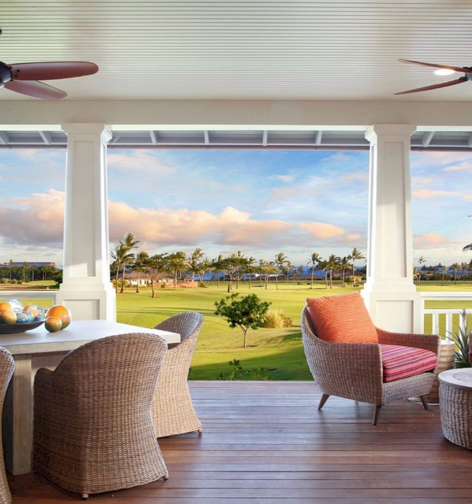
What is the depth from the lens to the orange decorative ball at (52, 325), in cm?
319.1
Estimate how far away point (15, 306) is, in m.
3.266
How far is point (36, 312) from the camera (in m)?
3.252
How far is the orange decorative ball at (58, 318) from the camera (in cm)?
330.7
